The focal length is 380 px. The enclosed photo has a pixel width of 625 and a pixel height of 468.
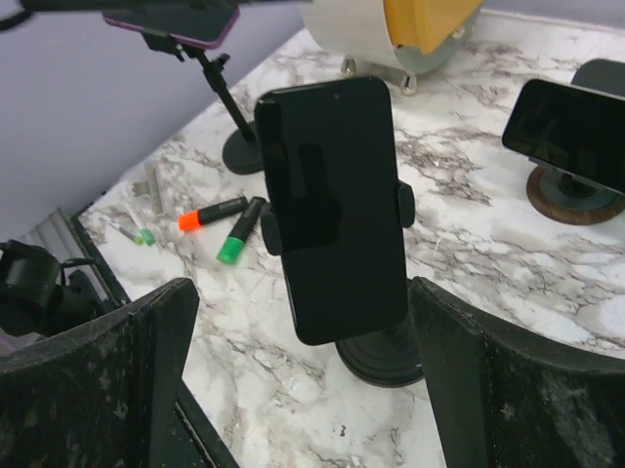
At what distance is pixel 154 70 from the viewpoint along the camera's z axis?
0.692 m

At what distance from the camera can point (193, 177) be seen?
0.629m

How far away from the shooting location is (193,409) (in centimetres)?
40.9

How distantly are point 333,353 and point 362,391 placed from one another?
0.048 m

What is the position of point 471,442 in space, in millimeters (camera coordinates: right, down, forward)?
(37, 48, 89)

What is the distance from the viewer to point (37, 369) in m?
0.066

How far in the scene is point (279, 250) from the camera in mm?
215

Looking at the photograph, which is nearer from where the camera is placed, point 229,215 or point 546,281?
point 546,281

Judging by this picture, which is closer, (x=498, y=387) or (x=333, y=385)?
(x=498, y=387)

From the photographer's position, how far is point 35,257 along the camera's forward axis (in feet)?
1.429

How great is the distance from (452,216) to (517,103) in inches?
5.20

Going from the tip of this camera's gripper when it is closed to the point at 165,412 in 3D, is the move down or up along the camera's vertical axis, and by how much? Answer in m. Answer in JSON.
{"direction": "down", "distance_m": 0.035}

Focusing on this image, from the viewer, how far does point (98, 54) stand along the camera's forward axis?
24.61 inches

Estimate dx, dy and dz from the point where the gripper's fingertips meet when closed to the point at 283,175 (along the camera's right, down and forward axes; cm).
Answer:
(-1.1, -5.2, 5.3)

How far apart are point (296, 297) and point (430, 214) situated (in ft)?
0.882

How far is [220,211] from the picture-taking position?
545 millimetres

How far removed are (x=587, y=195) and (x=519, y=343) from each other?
1.285 feet

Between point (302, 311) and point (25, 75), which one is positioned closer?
point (302, 311)

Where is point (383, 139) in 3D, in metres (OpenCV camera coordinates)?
(0.036, -0.052, 0.204)

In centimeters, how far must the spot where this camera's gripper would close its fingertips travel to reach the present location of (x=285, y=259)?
7.2

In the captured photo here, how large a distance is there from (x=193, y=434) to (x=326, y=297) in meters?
0.270

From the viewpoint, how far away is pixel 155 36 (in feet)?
1.350

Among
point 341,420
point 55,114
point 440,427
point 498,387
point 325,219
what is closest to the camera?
point 498,387

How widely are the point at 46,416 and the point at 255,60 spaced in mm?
854

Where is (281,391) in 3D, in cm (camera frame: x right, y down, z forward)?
(-3.4, 15.7, 38.7)

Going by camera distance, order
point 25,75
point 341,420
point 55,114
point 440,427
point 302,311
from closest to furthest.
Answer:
point 440,427, point 302,311, point 341,420, point 25,75, point 55,114

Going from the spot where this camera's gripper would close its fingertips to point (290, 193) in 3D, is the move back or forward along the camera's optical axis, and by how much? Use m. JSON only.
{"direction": "forward", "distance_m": 0.056}
